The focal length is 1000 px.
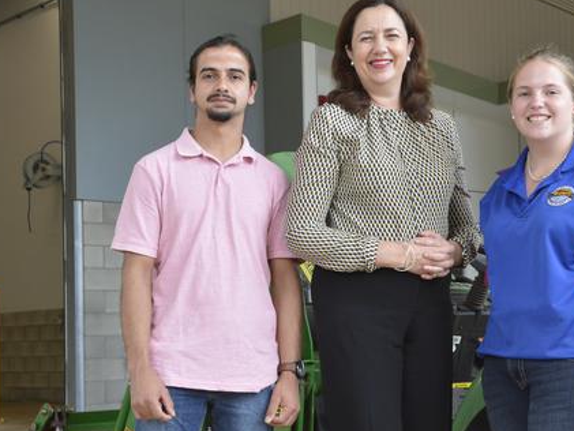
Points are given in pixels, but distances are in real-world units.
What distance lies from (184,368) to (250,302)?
22 cm

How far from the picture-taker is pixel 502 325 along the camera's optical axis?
217cm

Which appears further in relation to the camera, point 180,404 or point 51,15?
point 51,15

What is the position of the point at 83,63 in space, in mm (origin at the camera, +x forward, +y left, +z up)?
(9446, 1897, 1422)

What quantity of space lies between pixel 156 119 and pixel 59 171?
1.86m

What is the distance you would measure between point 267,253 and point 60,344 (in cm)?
1024

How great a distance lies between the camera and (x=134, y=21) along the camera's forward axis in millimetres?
9847

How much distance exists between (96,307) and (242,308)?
7.28m

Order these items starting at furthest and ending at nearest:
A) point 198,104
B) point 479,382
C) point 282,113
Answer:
1. point 282,113
2. point 479,382
3. point 198,104

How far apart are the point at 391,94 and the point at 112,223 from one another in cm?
748

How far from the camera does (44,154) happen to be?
11.5m

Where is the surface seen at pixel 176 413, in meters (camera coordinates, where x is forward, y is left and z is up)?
(2.35, 0.26, -0.46)

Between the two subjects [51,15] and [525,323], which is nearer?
[525,323]

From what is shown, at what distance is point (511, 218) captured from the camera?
220 cm

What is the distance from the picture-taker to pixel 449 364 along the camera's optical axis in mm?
2356

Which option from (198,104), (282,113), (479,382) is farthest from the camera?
(282,113)

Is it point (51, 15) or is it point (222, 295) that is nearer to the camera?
point (222, 295)

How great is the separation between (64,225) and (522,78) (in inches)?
308

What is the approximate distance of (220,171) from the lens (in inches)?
97.0

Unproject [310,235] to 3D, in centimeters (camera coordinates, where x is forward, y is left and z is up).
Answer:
(226, -5, -4)

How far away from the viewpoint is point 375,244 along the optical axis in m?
2.24

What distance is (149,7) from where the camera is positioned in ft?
32.8

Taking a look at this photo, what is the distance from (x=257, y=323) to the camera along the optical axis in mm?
2401
